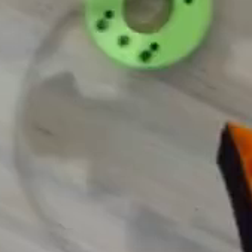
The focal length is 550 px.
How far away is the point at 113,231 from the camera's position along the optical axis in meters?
0.436

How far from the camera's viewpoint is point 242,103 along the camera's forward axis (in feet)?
1.376

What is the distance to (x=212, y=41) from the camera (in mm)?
409

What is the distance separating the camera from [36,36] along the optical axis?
40.4 centimetres

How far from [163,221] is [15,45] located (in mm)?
179

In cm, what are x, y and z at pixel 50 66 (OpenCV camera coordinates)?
(-5.8, -4.5, 40.8)

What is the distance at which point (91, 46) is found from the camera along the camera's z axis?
40.7cm

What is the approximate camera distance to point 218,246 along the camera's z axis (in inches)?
17.34

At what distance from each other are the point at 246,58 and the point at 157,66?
7.1 cm

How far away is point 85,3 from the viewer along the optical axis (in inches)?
15.05

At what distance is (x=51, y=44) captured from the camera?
40.5 centimetres

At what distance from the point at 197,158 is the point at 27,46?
155 millimetres

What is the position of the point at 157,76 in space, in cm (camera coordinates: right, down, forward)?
(2.3, -3.7, 41.3)

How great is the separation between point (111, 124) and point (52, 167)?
0.187 ft

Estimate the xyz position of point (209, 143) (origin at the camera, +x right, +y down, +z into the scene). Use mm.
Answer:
(63, 14, 425)

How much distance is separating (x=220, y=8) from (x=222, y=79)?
0.053 m

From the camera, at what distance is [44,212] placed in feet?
1.412

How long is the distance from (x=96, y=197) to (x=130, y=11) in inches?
5.75
